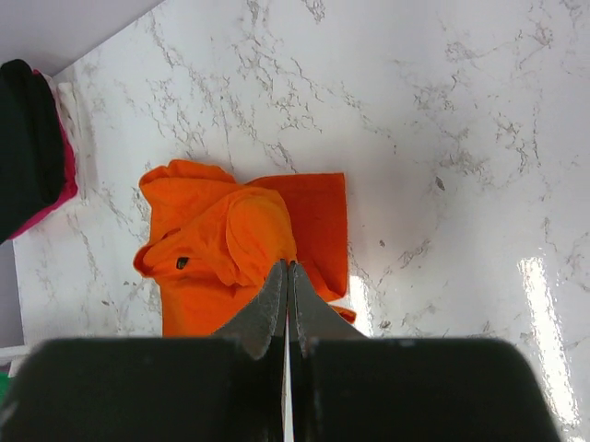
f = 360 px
[request] Estimate depth: the point at <412, 94>. Use mm.
[reply] 351 mm
[request] How far is the point at <145, 89> from where the picture was taken? Use mm.
[reply] 536 mm
[request] What is the distance between the camera and the point at <389, 380>? Use mm.
[reply] 32 mm
[request] The point at <442, 293> and the point at <42, 88>: how much farther off is the second one? Use mm.
[reply] 234 mm
